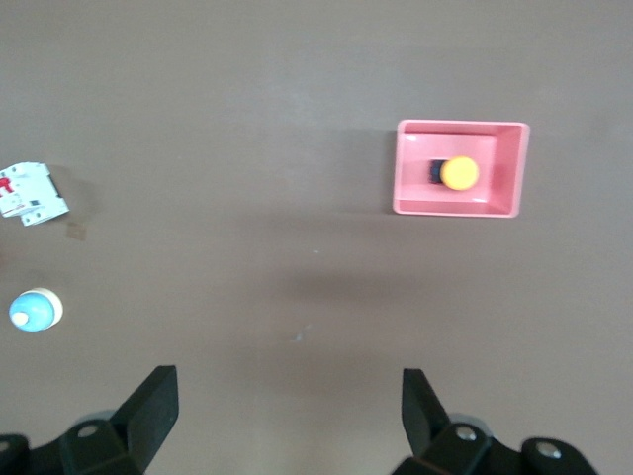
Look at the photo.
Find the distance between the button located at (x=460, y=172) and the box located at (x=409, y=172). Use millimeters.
90

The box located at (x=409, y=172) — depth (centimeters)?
51.7

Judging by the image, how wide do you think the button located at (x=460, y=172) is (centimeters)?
4.4

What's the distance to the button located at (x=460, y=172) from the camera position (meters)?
0.437

